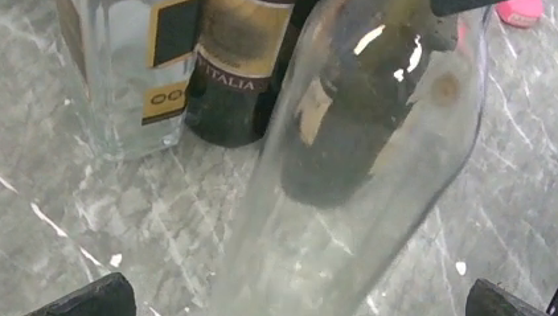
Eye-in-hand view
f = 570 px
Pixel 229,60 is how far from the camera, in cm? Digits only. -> 33.9
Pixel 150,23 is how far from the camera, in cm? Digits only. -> 29.4
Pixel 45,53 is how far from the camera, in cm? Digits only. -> 42.7
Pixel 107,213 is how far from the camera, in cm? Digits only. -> 37.4
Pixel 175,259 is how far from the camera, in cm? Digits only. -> 36.8
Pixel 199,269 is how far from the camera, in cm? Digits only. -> 36.7
